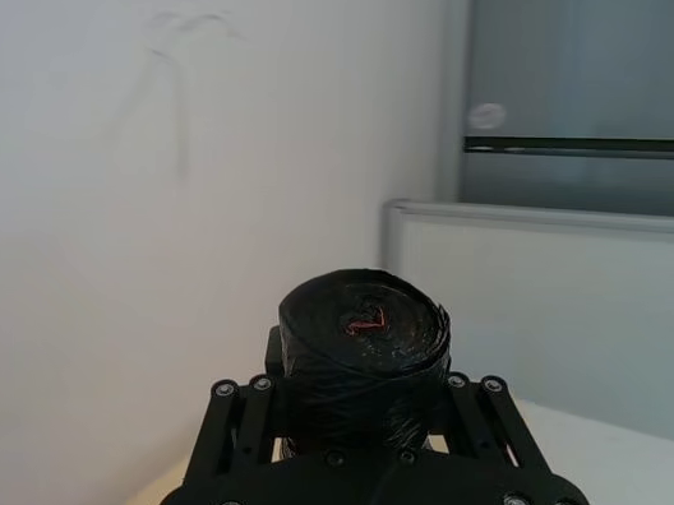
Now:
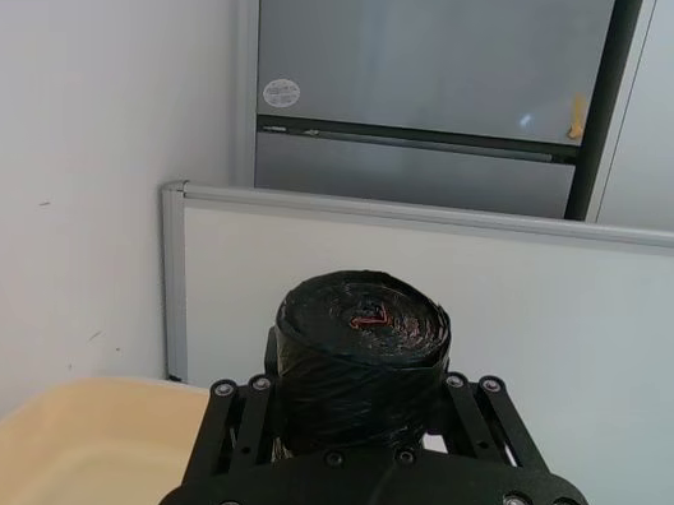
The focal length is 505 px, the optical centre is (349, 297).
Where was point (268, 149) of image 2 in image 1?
[474, 167]
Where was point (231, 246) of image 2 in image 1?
[443, 254]
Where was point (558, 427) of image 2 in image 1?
out of view
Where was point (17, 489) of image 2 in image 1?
hidden
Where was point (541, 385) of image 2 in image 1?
out of view
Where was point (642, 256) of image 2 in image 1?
out of view
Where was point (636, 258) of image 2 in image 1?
out of view
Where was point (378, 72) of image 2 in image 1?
[583, 86]
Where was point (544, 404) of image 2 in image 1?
out of view
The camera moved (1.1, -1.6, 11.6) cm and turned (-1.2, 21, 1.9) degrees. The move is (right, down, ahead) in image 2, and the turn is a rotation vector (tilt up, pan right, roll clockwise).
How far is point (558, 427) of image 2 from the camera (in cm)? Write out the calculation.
Match in image 1: out of view, so can't triangulate
Depth ≈ 73.4 cm
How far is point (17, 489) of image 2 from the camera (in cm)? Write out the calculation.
Match in image 1: hidden, so can't triangulate
Depth ≈ 45.6 cm
